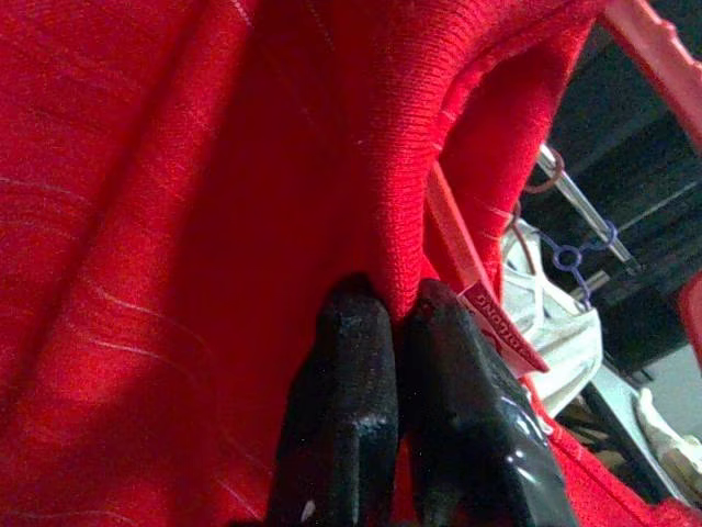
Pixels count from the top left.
Input: Quick one: depth of the spot at pixel column 92, row 146 (cm)?
Output: Looks like 11.5 cm.
Input: Compared with the spot at pixel column 170, row 278, is the spot at pixel column 439, row 502 closer to the camera? Return a boolean.
Output: True
Input: Camera-to-spot at pixel column 484, row 46 range (cm)?
Output: The spot at pixel column 484, row 46 sits about 7.8 cm away.
Input: The spot at pixel column 68, row 418 closer than 6 cm to the lens? Return a boolean.
Output: False
Input: How far away does the spot at pixel column 121, row 343 sit from the point where this was shot (cm)?
Output: Close to 12.2 cm.
